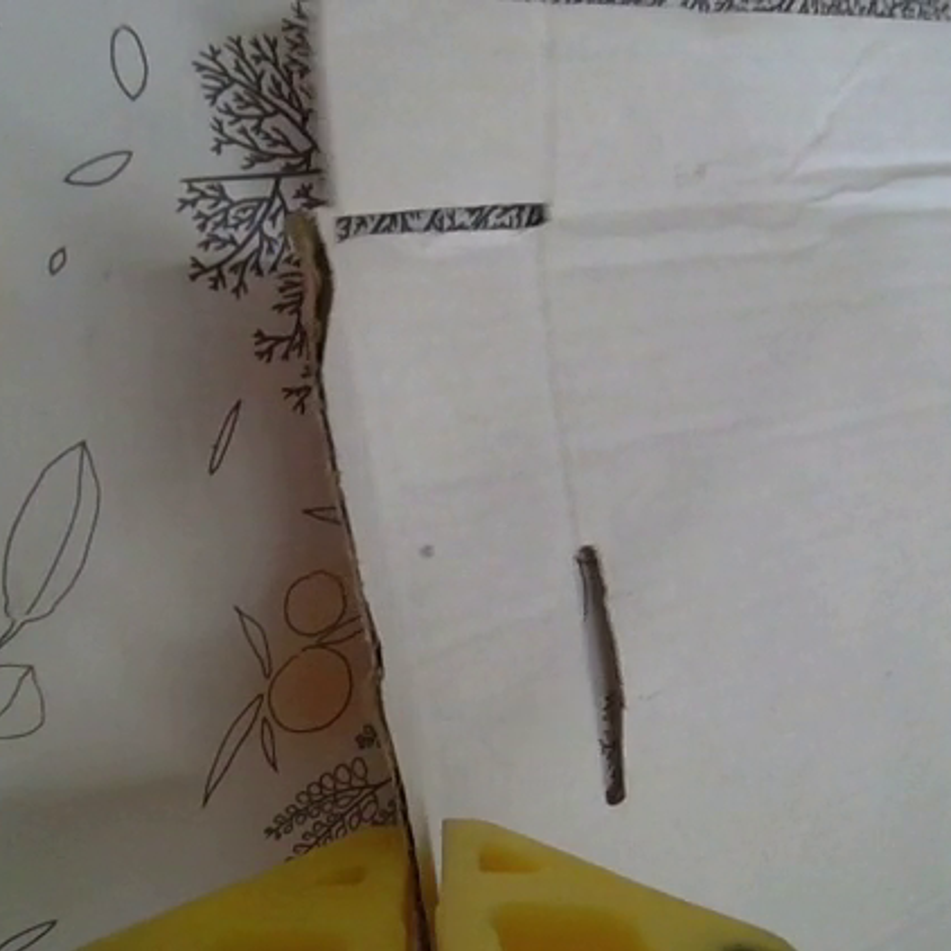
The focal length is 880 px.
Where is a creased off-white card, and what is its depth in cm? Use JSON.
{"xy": [792, 361], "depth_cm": 14.4}
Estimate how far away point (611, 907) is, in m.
0.071
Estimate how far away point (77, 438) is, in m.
0.097
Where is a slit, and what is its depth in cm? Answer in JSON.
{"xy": [602, 643], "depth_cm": 13.2}
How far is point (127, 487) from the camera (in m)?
0.100
